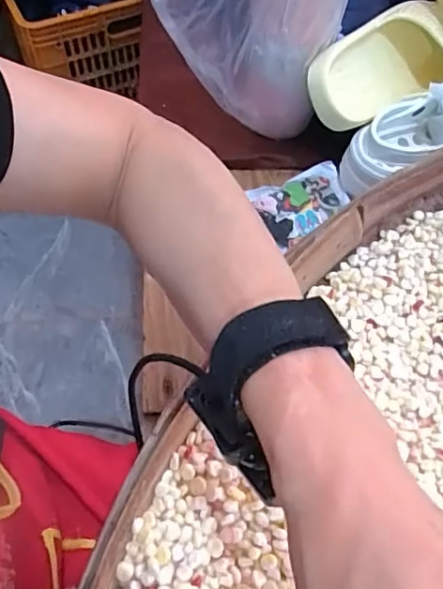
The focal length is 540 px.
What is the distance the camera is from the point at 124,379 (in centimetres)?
108.4

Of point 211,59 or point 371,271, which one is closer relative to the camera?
point 371,271

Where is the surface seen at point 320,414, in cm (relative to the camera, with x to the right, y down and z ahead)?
(3.5, 4.1, 19.6)

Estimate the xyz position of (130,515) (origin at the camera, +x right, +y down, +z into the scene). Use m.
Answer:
(-0.056, 0.134, 0.350)

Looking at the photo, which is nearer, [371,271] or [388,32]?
[371,271]

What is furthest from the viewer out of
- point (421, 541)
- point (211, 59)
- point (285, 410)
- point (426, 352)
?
point (211, 59)

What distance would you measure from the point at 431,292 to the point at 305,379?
0.966ft

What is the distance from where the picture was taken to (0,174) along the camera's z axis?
217 mm

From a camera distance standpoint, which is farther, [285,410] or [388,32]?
[388,32]

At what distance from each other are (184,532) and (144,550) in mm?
27

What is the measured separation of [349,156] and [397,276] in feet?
0.513

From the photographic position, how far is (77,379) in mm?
1100

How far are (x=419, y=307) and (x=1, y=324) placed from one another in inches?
37.63

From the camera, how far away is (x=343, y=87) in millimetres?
519

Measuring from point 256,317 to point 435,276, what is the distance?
299 millimetres

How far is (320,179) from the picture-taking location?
56.5 cm

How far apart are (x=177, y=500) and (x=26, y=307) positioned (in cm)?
89.8

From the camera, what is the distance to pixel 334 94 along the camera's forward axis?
20.24 inches

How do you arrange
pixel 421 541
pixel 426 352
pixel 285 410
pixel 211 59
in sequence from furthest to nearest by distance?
pixel 211 59 → pixel 426 352 → pixel 285 410 → pixel 421 541

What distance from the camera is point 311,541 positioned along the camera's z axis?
0.177 metres

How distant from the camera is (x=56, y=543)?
423 millimetres

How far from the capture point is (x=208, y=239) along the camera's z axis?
0.240 metres

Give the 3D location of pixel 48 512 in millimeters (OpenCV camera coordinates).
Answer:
(-134, 165, 437)
